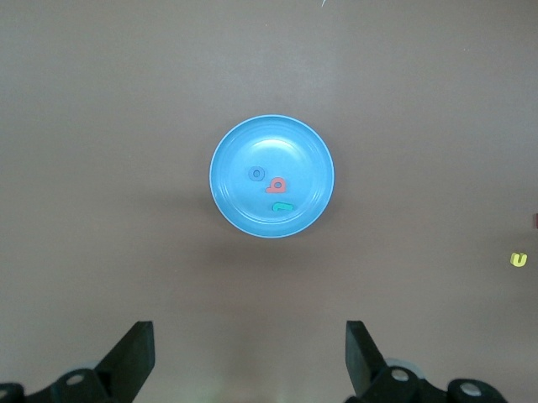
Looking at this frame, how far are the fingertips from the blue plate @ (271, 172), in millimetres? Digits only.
389

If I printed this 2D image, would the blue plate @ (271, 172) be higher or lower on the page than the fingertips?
higher

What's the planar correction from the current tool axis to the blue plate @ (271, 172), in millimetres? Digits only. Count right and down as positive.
10, -83

